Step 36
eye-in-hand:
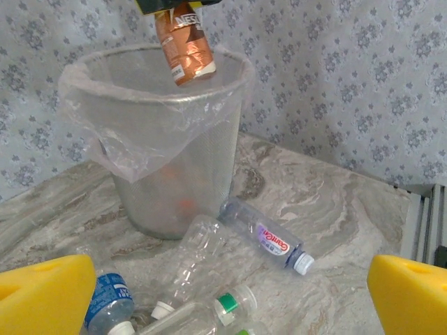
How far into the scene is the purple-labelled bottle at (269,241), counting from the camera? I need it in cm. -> I'd estimate 44.4 cm.
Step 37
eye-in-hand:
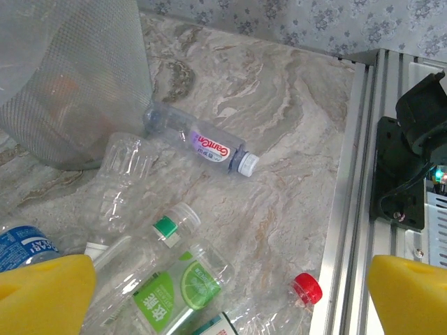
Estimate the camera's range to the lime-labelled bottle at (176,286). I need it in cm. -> It's 27.6 cm away.
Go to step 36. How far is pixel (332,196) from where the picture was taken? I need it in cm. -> 60.5 cm or so.
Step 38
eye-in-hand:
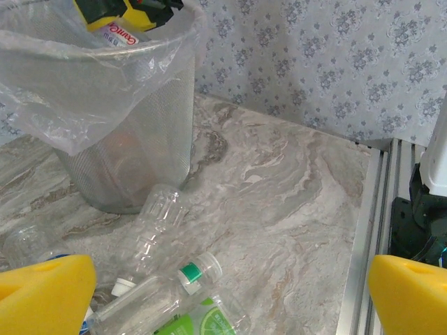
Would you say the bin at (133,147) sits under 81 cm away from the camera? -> Yes
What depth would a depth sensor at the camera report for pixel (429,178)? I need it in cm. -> Approximately 33.9 cm.
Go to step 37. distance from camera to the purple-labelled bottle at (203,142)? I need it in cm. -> 38.3 cm.
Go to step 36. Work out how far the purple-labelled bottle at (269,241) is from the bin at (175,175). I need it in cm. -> I get 18.6 cm.
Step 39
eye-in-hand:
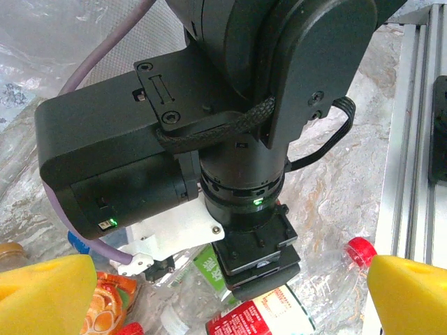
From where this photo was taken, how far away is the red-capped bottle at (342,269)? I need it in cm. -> Depth: 32.2 cm.
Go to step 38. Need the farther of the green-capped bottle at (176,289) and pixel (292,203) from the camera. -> Pixel (292,203) is further away.
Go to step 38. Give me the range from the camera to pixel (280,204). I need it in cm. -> 49.5 cm or so.
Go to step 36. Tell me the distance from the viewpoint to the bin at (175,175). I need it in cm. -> It's 40.0 cm away.
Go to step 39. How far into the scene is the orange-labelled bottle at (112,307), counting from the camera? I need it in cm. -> Depth: 29.3 cm.
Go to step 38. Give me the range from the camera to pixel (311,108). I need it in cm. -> It's about 72.3 cm away.
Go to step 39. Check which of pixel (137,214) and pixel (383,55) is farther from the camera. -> Pixel (383,55) is further away.
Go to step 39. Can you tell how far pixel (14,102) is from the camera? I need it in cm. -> It's 56.4 cm away.
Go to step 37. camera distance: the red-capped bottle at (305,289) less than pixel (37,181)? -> Yes
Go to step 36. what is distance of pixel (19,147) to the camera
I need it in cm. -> I'd estimate 55.1 cm.
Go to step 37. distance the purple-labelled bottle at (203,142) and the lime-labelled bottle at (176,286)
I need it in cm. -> roughly 18.9 cm
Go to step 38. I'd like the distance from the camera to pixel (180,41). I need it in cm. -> 30.3 cm, roughly.
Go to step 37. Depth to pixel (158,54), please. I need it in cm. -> Pixel (158,54) sits about 56.0 cm away.
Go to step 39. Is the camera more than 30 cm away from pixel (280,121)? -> No
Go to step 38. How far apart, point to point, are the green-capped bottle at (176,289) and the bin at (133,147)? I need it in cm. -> 20.2 cm or so.
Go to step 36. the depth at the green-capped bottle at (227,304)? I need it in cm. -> It's roughly 35.7 cm from the lens.
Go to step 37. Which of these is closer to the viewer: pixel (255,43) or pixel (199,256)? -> That would be pixel (199,256).
